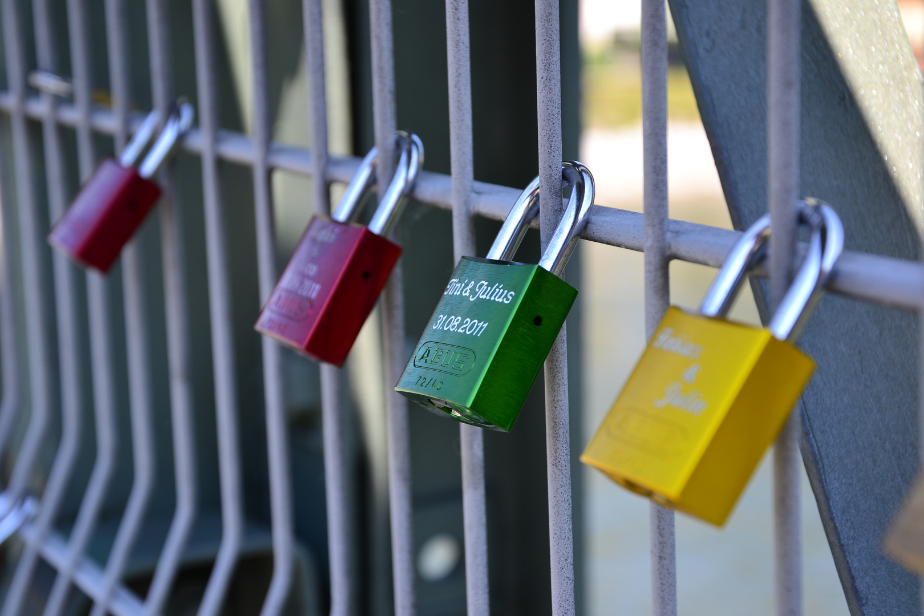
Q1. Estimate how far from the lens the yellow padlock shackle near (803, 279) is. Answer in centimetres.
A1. I'd estimate 30.7 centimetres.

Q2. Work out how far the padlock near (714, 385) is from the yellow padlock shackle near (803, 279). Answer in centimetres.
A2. Around 3.1 centimetres, point to point.

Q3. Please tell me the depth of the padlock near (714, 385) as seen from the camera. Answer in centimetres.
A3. It's 29.7 centimetres away.

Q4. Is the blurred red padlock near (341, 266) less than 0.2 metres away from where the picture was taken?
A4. no

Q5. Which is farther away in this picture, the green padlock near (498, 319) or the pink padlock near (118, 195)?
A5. The pink padlock is deeper.

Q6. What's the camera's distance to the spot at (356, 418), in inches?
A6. The spot at (356, 418) sits about 26.8 inches away.

